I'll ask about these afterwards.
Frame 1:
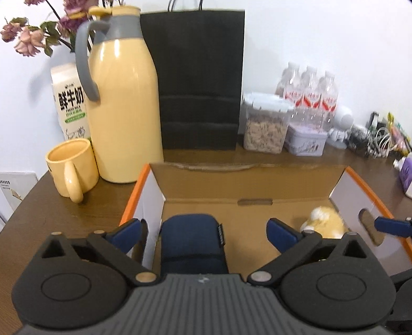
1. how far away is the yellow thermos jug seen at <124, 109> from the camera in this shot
Estimated at 27.8 cm.
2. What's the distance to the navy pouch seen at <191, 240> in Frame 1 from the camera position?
20.1 cm or so.
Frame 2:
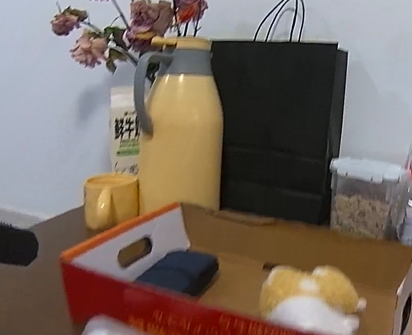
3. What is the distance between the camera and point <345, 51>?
64.6 cm or so.
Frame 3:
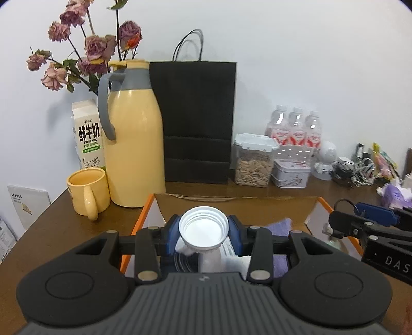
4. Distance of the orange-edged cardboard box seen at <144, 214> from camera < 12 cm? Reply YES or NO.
NO.
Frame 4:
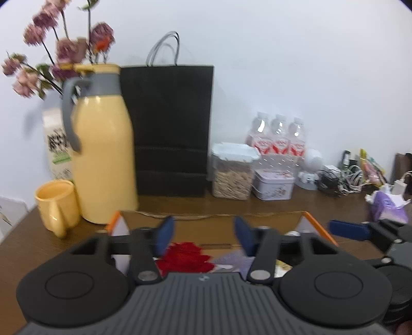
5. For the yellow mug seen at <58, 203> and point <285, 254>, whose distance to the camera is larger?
The yellow mug seen at <58, 203>.
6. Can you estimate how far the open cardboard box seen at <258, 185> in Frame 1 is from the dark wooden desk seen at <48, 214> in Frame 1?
I get 35.9 cm.
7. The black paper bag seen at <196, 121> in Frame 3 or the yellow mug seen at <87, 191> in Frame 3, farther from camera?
I'd go with the black paper bag.
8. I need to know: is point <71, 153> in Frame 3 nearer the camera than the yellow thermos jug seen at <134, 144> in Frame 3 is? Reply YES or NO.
NO.
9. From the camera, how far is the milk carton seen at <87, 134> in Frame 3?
Roughly 42.0 cm.
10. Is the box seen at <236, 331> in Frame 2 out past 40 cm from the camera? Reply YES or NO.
NO.
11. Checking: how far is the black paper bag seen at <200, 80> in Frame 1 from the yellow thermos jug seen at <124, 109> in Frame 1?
Best guess: 18.6 cm.
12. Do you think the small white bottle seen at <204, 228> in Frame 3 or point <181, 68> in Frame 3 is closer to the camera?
the small white bottle seen at <204, 228> in Frame 3
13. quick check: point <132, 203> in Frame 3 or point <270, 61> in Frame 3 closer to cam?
Looks like point <132, 203> in Frame 3.
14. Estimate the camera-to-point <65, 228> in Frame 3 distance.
Looks like 31.0 cm.
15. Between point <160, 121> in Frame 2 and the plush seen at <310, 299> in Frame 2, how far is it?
Somewhere around 37.9 cm.
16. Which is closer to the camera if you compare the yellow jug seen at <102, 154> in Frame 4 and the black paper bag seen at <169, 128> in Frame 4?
The yellow jug, I think.
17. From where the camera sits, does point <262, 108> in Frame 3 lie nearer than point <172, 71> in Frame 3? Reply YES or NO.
NO.
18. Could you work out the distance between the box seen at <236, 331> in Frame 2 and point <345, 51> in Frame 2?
54.4 cm
